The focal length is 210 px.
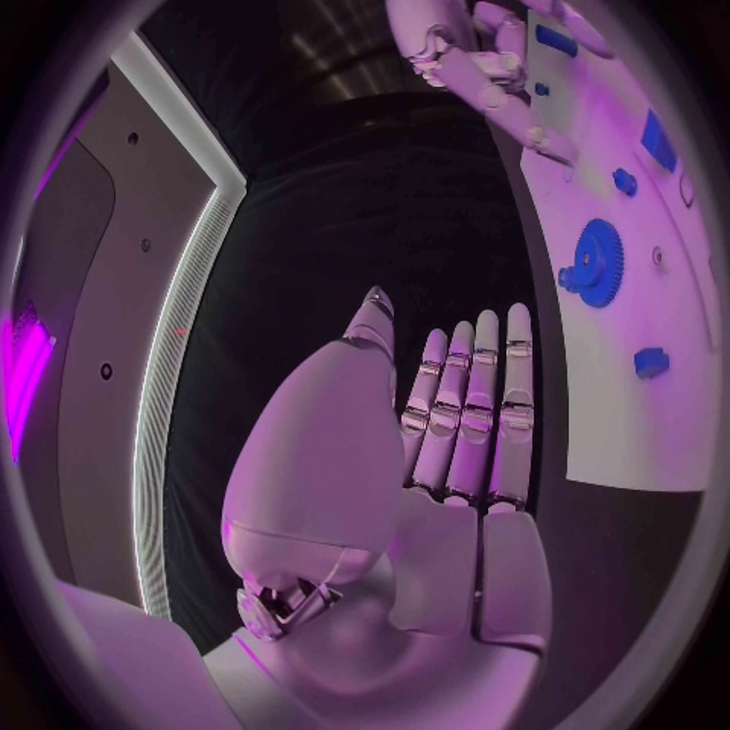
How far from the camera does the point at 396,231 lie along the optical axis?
77.0 cm

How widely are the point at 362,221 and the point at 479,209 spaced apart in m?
0.508

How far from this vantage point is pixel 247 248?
3.433 feet

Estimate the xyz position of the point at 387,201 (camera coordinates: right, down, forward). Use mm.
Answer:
(81, -600, 838)

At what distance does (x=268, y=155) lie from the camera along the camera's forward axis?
1211 millimetres

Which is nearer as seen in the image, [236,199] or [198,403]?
[198,403]

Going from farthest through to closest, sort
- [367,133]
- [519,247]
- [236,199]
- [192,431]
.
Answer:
[236,199]
[367,133]
[192,431]
[519,247]

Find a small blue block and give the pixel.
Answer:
(650, 364)

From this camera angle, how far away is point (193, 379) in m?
0.873

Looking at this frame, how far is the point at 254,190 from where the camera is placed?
1.298 meters

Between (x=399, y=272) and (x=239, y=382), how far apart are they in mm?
731

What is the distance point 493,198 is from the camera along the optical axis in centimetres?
70.0

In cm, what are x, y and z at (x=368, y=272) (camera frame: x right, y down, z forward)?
(-0.2, -27.6, 74.7)

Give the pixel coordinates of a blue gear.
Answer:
(595,256)

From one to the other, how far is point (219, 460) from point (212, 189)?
4.980 feet

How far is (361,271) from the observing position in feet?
2.484

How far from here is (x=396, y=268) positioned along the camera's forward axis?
0.722 metres

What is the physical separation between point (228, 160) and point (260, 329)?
136.5 centimetres

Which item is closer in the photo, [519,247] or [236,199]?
[519,247]
